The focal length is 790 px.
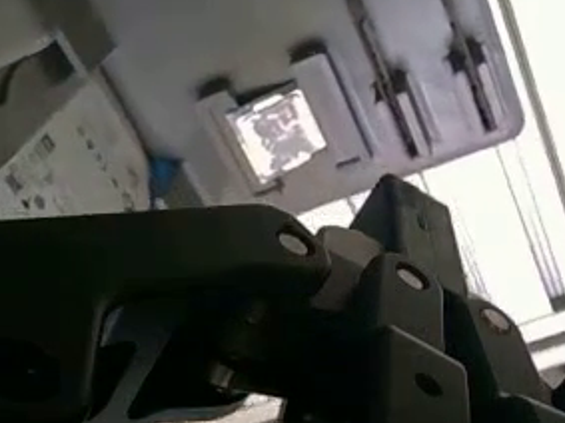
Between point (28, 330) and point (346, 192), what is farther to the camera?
point (346, 192)

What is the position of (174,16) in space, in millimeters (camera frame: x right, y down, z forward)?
(-46, -84, 355)

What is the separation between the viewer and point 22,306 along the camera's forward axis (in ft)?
0.263

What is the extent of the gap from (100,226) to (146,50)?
280 mm

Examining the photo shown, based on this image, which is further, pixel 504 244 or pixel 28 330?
pixel 504 244

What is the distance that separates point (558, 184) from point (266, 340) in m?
0.308

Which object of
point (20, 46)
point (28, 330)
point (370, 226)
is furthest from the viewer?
point (20, 46)

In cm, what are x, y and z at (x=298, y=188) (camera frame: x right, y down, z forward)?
(0.9, -1.1, 38.8)

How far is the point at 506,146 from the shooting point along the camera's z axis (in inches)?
14.77

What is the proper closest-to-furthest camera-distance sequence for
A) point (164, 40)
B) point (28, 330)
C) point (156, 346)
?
point (28, 330)
point (156, 346)
point (164, 40)

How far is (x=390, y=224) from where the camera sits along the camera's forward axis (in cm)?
14.1

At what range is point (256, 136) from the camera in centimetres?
36.7

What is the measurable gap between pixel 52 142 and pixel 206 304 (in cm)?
23.2

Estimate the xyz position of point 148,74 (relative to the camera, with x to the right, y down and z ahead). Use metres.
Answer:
(-0.059, -0.062, 0.369)

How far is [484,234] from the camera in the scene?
0.399 meters

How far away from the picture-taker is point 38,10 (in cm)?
22.3

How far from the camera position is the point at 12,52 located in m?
0.227

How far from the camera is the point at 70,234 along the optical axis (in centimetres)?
9.4

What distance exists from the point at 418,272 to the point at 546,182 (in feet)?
0.930

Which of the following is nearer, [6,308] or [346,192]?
[6,308]

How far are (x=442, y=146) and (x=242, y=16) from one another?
108mm

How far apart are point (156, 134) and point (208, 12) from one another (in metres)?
0.065

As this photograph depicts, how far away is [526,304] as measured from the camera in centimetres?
41.7
